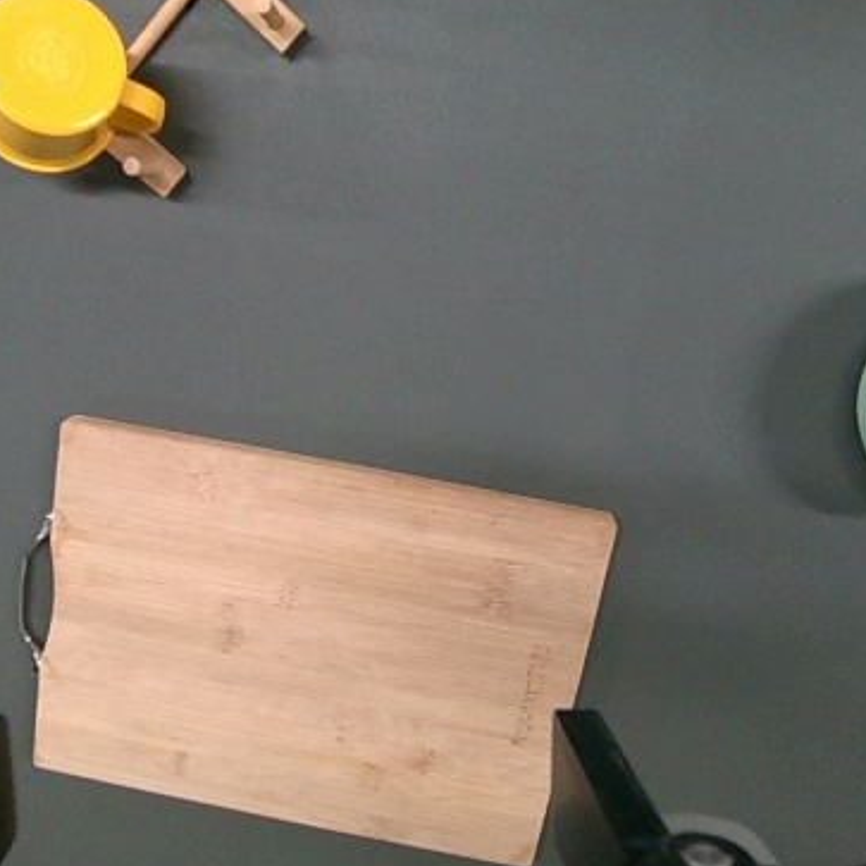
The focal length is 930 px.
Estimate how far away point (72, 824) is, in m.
0.623
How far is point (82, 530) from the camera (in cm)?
56.2
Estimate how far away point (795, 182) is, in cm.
49.3
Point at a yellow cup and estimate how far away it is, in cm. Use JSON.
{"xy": [46, 84], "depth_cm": 41.4}
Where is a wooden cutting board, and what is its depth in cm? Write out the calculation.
Pixel: (306, 640)
Endpoints: (55, 595), (576, 692)
Apparent size = sqrt((576 - 55)^2 + (692 - 595)^2) = 530 px
Real size ≈ 32.4 cm
Depth = focal length * real size / apparent size = 930 * 32.4 / 530 = 56.9 cm
